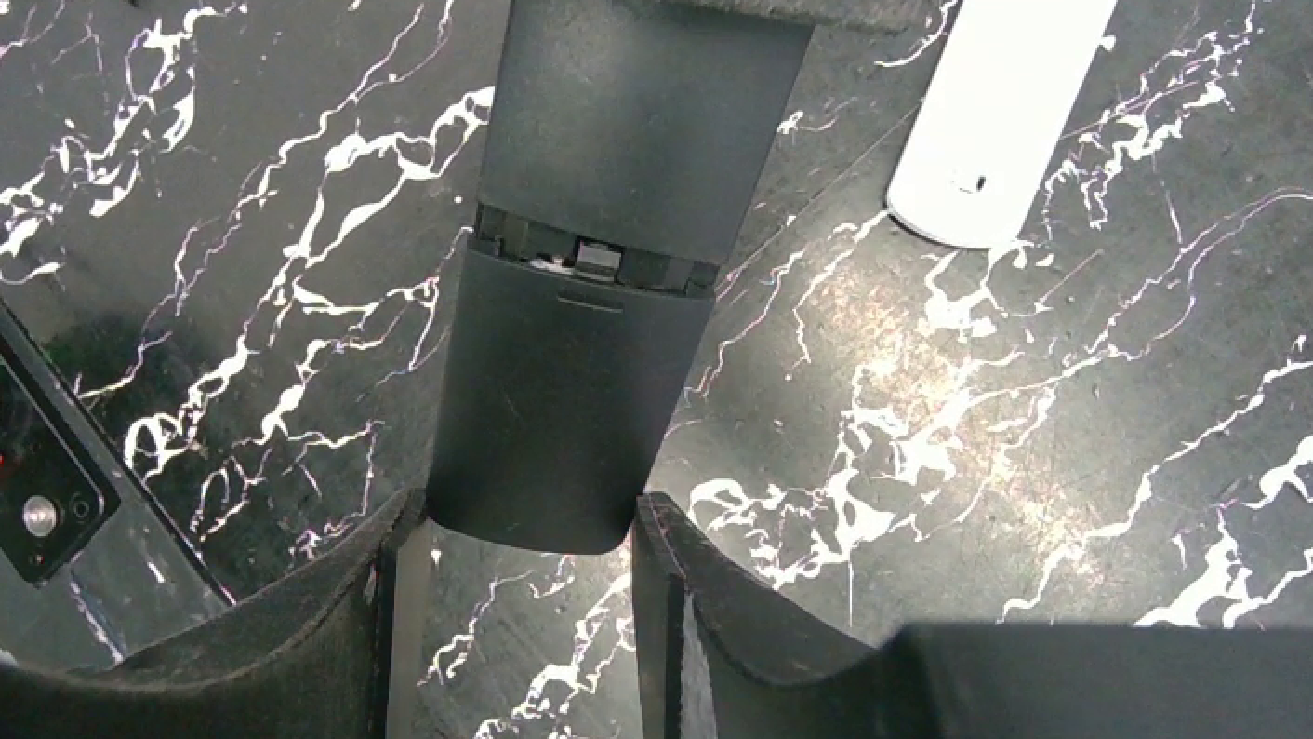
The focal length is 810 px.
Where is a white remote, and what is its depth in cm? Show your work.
Location: (1023, 36)
Edge pixels: (939, 61), (1069, 113)
Apparent span = √((1069 - 939)² + (113 - 61)²) = 140 px
True span ≈ 4.5 cm
Distance = focal length · true span / apparent span = 810 · 4.5 / 140 = 26.0 cm
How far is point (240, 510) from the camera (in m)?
0.374
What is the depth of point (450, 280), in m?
0.341
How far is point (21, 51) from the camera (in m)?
0.394
